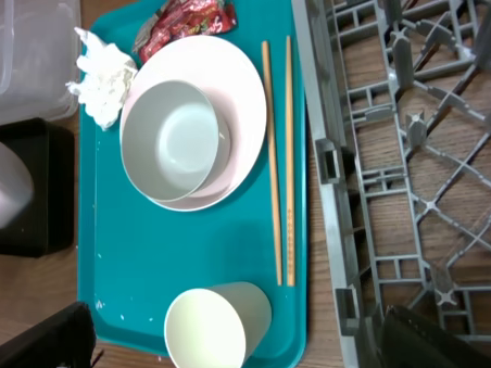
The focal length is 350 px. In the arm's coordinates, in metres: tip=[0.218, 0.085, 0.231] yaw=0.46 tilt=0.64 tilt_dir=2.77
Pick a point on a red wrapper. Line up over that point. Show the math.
Red wrapper: pixel (185, 17)
Spot straight below the gripper: (336, 256)
Offset right in the picture ≈ -0.169 m
Offset up in the picture ≈ 0.228 m
Picture right, in the arm's axes = (cos(yaw), sin(yaw)) = (cos(0.46), sin(0.46)) = (0.896, 0.444)
Picture up, in the arm's axes = (-sin(yaw), cos(yaw)) = (-0.444, 0.896)
Move = offset right × picture right + offset up × picture up = -0.169 × (0.896, 0.444) + 0.228 × (-0.444, 0.896) = (-0.253, 0.129) m
Goal = tip + move = (0.218, 0.085) + (-0.253, 0.129) = (-0.035, 0.214) m
Distance to move = √((-0.253)² + 0.129²) = 0.284 m
Lined up before moving (within 0.02 m)? 0.284 ≥ 0.02, so no
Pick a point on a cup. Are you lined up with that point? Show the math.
Cup: pixel (218, 319)
Spot straight below the gripper: (336, 256)
Offset right in the picture ≈ -0.100 m
Offset up in the picture ≈ -0.063 m
Picture right, in the arm's axes = (cos(yaw), sin(yaw)) = (cos(0.46), sin(0.46)) = (0.896, 0.444)
Picture up, in the arm's axes = (-sin(yaw), cos(yaw)) = (-0.444, 0.896)
Move = offset right × picture right + offset up × picture up = -0.100 × (0.896, 0.444) + (-0.063) × (-0.444, 0.896) = (-0.062, -0.101) m
Goal = tip + move = (0.218, 0.085) + (-0.062, -0.101) = (0.156, -0.016) m
Distance to move = √((-0.062)² + (-0.101)²) = 0.119 m
Lined up (within 0.02 m)? 0.119 ≥ 0.02, so no
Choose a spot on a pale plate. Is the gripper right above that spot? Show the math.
Pale plate: pixel (201, 60)
Spot straight below the gripper: (336, 256)
Offset right in the picture ≈ -0.157 m
Offset up in the picture ≈ 0.185 m
Picture right, in the arm's axes = (cos(yaw), sin(yaw)) = (cos(0.46), sin(0.46)) = (0.896, 0.444)
Picture up, in the arm's axes = (-sin(yaw), cos(yaw)) = (-0.444, 0.896)
Move = offset right × picture right + offset up × picture up = -0.157 × (0.896, 0.444) + 0.185 × (-0.444, 0.896) = (-0.223, 0.096) m
Goal = tip + move = (0.218, 0.085) + (-0.223, 0.096) = (-0.005, 0.181) m
Distance to move = √((-0.223)² + 0.096²) = 0.243 m
Lined up (within 0.02 m)? 0.243 ≥ 0.02, so no
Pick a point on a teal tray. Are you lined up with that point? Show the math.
Teal tray: pixel (155, 253)
Spot straight below the gripper: (336, 256)
Offset right in the picture ≈ -0.226 m
Offset up in the picture ≈ -0.026 m
Picture right, in the arm's axes = (cos(yaw), sin(yaw)) = (cos(0.46), sin(0.46)) = (0.896, 0.444)
Picture up, in the arm's axes = (-sin(yaw), cos(yaw)) = (-0.444, 0.896)
Move = offset right × picture right + offset up × picture up = -0.226 × (0.896, 0.444) + (-0.026) × (-0.444, 0.896) = (-0.191, -0.124) m
Goal = tip + move = (0.218, 0.085) + (-0.191, -0.124) = (0.027, -0.039) m
Distance to move = √((-0.191)² + (-0.124)²) = 0.228 m
Lined up (within 0.02 m)? 0.228 ≥ 0.02, so no
